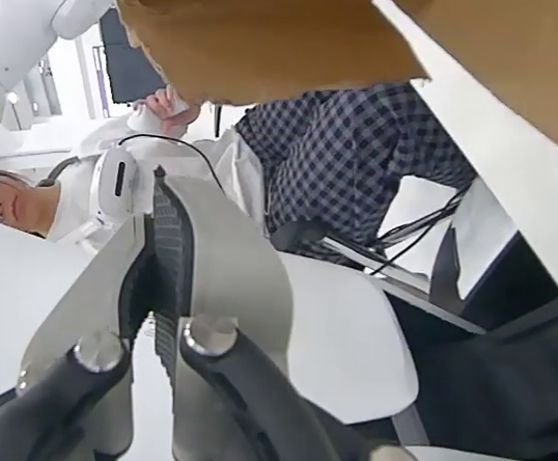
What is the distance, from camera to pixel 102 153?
86.6cm

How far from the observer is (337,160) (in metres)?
0.759

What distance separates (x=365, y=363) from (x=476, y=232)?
0.397 m

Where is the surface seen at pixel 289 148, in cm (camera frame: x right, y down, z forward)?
(1.4, -15.3, 93.7)

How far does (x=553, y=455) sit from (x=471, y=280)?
0.784ft

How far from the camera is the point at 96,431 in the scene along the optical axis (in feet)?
0.249

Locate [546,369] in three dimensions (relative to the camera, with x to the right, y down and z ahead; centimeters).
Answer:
(33.4, 17.4, 69.1)

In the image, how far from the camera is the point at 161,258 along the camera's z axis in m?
0.108

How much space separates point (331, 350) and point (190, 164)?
0.585 meters

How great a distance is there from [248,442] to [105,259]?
0.049 meters

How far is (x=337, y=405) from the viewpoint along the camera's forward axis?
413 millimetres

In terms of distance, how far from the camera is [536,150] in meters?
0.309

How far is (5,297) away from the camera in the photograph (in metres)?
0.352

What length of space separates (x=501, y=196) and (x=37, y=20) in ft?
1.537

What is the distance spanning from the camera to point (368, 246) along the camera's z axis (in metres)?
0.934

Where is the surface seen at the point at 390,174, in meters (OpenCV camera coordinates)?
(0.151, -0.080, 0.735)

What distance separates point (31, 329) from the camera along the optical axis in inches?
13.77

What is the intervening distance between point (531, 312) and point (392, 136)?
30.1cm
